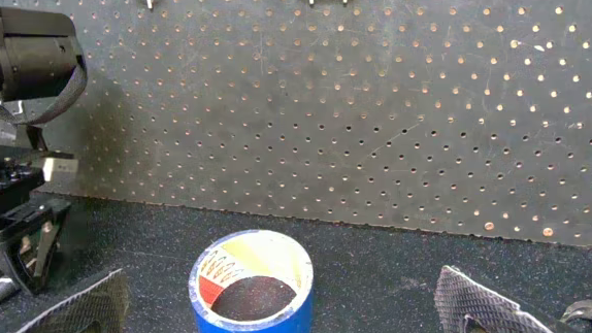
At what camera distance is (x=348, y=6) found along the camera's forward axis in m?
0.288

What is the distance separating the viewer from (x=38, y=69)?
253mm

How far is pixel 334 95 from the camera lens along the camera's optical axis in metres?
0.319

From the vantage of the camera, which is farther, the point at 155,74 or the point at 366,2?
the point at 155,74

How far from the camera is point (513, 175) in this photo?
12.46 inches

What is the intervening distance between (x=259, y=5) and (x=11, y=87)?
0.684ft

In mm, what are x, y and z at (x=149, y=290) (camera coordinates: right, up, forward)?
(-129, -108, 288)

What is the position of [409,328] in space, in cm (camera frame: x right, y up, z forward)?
(8.6, -12.3, 25.8)

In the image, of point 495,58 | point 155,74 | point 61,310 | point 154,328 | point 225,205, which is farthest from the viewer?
point 225,205

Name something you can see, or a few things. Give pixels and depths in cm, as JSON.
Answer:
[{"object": "tape roll", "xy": [252, 284], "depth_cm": 29.4}, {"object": "pegboard", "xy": [388, 114], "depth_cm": 31.7}]

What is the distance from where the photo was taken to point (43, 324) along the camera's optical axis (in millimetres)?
64

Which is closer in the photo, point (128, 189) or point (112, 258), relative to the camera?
point (112, 258)

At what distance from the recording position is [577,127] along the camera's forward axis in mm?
291

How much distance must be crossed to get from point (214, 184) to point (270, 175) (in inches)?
2.69

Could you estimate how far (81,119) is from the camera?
378 mm

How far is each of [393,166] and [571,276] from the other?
0.178 m

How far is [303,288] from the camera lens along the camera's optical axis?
0.231 meters

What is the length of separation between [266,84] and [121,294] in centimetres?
26.4
